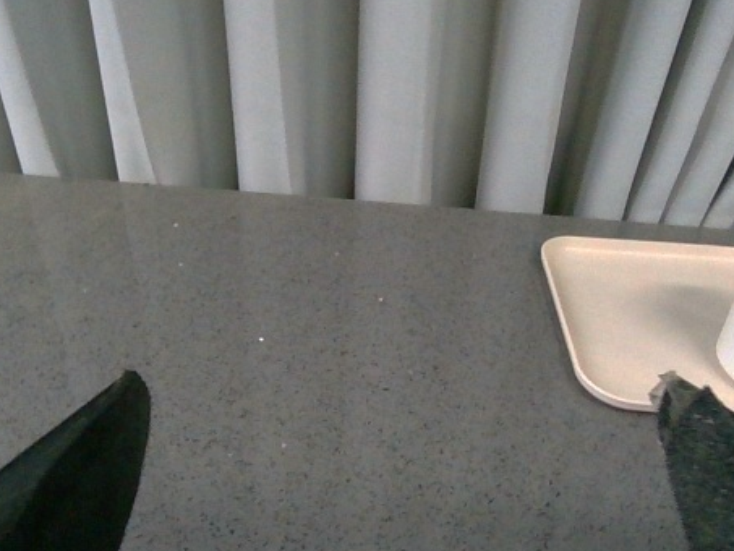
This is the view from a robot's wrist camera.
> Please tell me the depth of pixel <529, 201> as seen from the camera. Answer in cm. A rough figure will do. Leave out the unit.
69
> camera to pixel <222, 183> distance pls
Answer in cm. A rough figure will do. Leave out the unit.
74
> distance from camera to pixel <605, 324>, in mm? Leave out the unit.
524
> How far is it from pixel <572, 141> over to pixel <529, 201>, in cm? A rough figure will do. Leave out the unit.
8
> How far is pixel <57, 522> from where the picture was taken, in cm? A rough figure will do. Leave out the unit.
7
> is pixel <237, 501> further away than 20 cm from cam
yes
